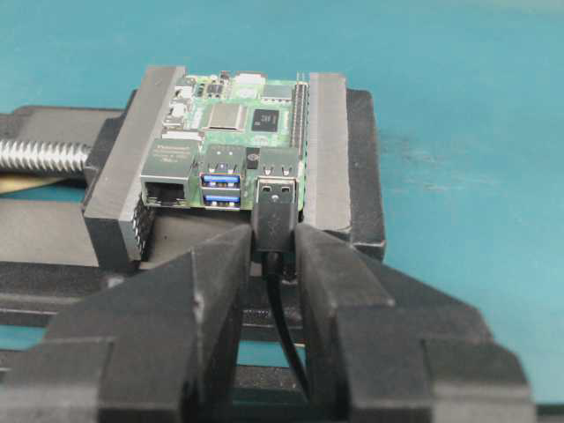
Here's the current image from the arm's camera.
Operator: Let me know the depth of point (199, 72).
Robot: The depth is 37.9cm.
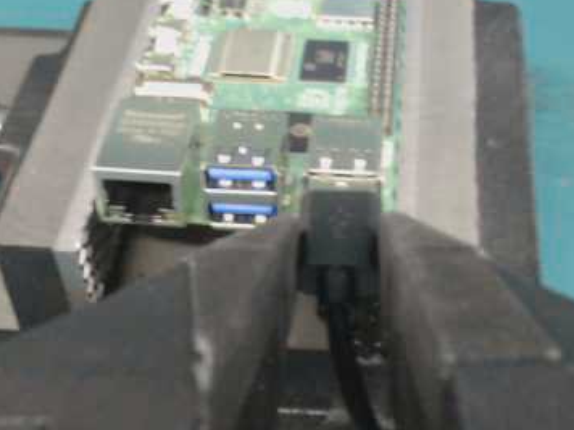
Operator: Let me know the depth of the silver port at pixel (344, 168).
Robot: The depth is 18.6cm.
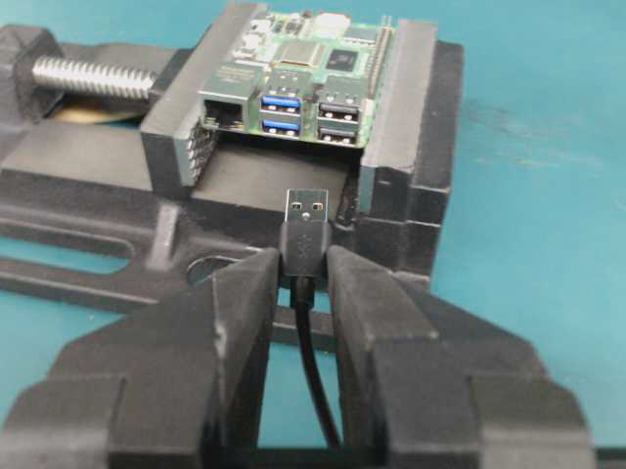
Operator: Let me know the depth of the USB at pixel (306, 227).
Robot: The depth is 16.5cm.
